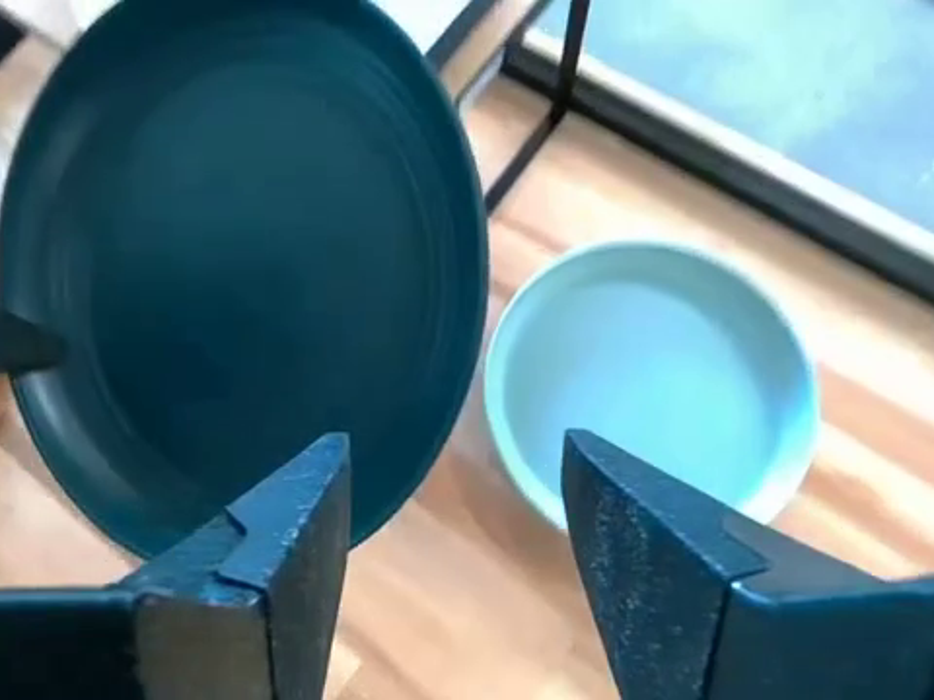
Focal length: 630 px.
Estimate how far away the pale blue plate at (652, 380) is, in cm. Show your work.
Actual span ≈ 18.8 cm
Opposite edges: (483, 387), (813, 377)
Span in the image = √((813 − 483)² + (387 − 377)²) = 330 px
Depth = focal length × actual span / span in the image = 630 × 18.8 / 330 = 35.9 cm
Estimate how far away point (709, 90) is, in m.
1.41
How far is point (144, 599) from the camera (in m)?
0.04
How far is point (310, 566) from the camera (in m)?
0.07
